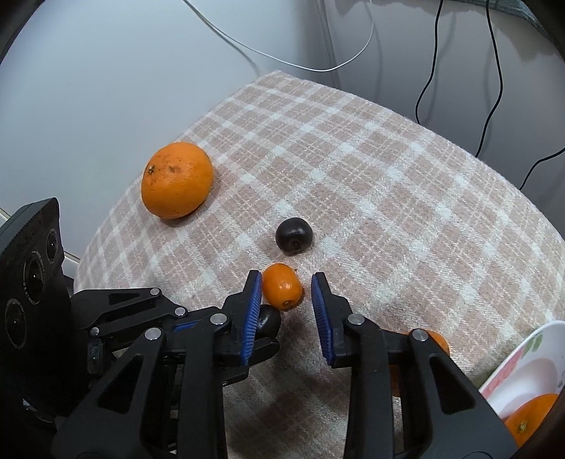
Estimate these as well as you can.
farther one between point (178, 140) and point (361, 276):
Point (178, 140)
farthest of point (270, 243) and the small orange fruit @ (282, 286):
Point (270, 243)
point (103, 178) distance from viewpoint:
22 cm
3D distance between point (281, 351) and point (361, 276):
7 cm
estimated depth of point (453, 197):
13 cm
